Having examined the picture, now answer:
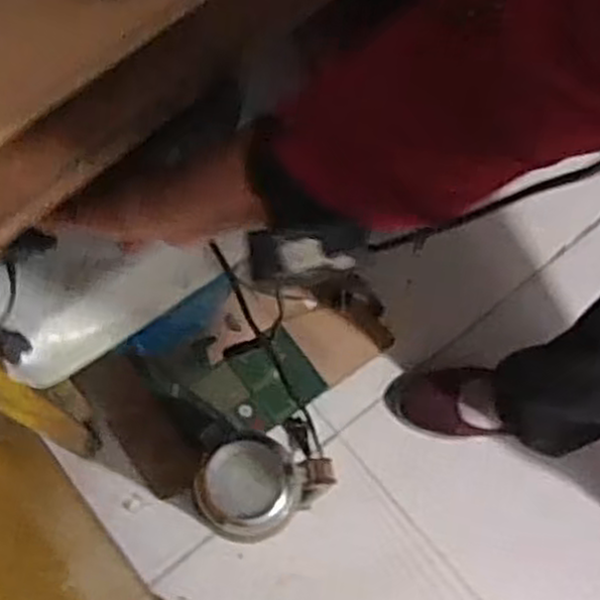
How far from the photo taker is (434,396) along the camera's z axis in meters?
1.127

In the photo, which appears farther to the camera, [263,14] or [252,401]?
[252,401]

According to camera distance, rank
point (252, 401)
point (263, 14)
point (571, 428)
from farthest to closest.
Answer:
point (252, 401), point (571, 428), point (263, 14)

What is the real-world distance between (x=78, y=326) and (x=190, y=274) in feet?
0.370

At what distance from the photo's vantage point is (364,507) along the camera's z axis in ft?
3.688

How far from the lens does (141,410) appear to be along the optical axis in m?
1.124

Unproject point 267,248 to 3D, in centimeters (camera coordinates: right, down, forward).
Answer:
(-2.1, -2.9, 44.8)

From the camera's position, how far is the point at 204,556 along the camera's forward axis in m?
1.081

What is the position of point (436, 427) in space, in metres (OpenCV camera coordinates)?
(0.183, 0.183, 1.132)

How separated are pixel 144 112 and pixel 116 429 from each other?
768 millimetres

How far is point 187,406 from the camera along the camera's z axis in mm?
1137

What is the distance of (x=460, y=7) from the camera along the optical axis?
376 millimetres

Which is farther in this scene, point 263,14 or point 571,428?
point 571,428

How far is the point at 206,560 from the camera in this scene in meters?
1.078

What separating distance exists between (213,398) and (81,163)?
76.7 cm

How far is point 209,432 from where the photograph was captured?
111.8 centimetres

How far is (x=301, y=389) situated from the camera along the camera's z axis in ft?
3.805

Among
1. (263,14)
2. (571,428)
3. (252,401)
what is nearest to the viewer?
(263,14)

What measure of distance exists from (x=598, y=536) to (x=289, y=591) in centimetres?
43.0

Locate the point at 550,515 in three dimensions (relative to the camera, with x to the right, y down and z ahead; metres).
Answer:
(0.340, 0.306, 1.145)

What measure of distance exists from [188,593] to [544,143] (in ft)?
2.865

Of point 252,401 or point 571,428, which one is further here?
point 252,401

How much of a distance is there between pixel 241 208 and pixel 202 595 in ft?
2.506
